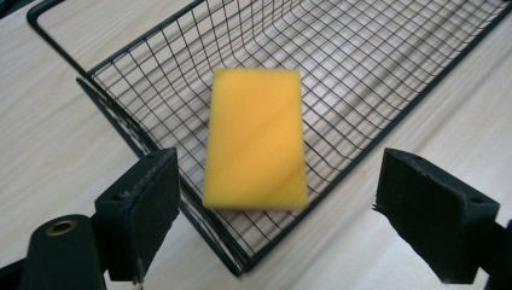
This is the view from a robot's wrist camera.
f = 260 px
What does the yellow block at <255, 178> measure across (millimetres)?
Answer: 67 millimetres.
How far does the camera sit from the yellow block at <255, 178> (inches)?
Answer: 7.0 inches.
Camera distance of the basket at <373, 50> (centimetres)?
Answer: 24.7 centimetres.
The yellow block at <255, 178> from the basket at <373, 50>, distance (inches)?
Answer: 6.8 inches.
